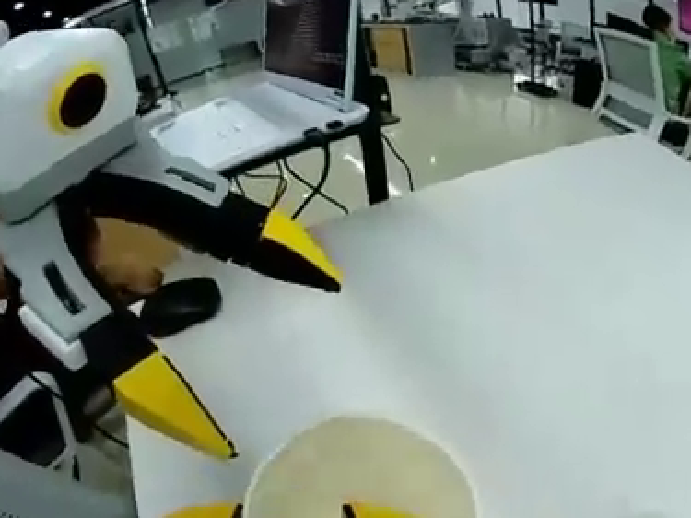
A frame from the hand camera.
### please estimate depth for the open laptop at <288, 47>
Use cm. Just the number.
48.2

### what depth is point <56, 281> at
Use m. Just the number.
0.114

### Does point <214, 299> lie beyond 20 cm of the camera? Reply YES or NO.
YES

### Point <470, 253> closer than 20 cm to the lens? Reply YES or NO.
NO

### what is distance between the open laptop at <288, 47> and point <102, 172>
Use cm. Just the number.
42.2

